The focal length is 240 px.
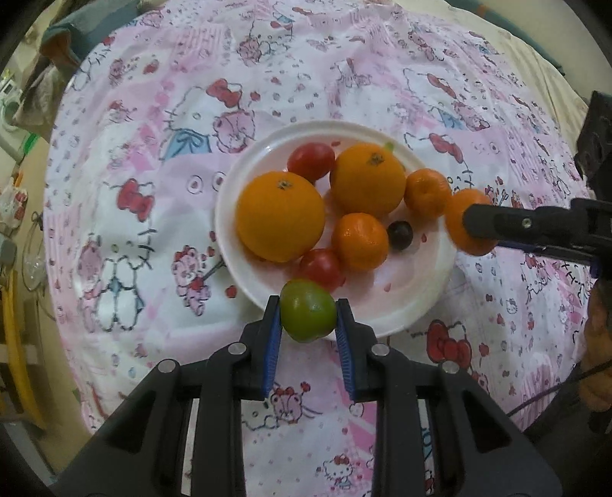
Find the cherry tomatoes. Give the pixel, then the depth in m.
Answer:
(311, 161), 0.170 m

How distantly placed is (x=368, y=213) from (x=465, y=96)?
0.312 meters

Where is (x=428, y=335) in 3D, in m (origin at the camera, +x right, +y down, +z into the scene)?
(0.100, 0.075, 0.167)

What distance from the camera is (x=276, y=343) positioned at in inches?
3.72

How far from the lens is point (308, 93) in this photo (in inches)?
8.63

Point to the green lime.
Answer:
(308, 310)

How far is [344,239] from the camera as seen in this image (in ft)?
0.515

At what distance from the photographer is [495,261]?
0.183m

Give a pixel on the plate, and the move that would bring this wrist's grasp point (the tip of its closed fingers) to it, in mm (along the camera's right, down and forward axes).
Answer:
(413,306), offset (77, 9, 23)

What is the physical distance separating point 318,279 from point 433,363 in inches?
4.88

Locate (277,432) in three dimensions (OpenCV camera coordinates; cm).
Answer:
(-2.2, 14.1, 13.5)

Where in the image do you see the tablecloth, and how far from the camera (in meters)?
(153, 191), 0.169 meters

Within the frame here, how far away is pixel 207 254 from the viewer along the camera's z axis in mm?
163

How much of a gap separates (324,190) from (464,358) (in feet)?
0.654

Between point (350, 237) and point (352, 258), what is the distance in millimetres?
14

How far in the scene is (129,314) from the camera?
0.139m

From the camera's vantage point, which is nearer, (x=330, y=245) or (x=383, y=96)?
(x=330, y=245)

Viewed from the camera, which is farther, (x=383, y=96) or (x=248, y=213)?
(x=383, y=96)

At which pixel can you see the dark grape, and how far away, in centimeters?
(400, 235), 18.5 centimeters

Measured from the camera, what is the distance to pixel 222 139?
0.199 metres

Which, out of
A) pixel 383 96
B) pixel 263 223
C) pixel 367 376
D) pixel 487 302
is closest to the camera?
pixel 367 376

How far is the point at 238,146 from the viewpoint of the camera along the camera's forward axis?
20.0cm
